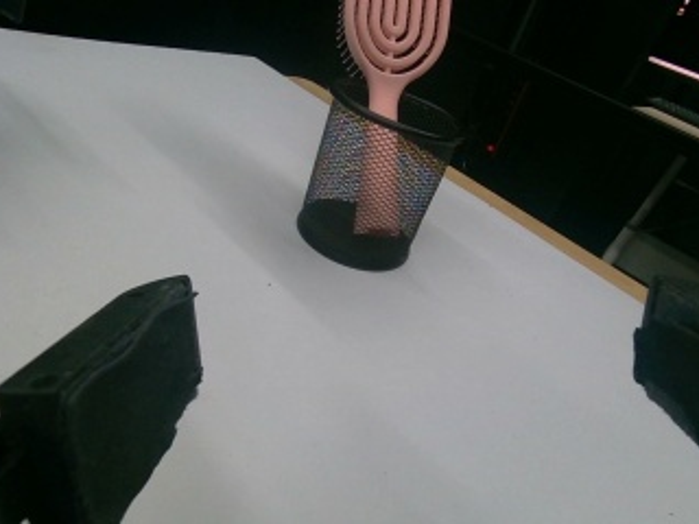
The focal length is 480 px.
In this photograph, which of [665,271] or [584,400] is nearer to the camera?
[584,400]

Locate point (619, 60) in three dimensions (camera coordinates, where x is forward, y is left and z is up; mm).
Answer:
(1419, -838, 628)

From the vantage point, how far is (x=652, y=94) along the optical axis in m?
1.406

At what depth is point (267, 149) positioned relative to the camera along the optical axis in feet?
1.396

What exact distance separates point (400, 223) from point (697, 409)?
0.774 ft

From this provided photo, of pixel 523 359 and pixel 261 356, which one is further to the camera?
pixel 523 359

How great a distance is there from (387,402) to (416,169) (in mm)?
135

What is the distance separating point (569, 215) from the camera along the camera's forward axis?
5.508ft

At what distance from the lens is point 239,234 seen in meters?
0.304

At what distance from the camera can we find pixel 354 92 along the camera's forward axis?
1.016 ft

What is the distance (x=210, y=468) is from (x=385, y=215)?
0.574ft

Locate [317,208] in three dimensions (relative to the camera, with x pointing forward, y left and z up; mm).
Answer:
(308, 20, 34)

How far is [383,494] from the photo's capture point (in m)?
0.185

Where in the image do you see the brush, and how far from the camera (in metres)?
(392, 66), 0.298 metres

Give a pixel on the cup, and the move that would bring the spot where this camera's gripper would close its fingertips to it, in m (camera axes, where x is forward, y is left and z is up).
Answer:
(378, 182), offset (0.169, -0.002, 0.054)

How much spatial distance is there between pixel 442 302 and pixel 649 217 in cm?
157.0

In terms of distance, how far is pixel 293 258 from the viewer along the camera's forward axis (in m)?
0.299

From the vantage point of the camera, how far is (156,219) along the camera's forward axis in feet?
0.953
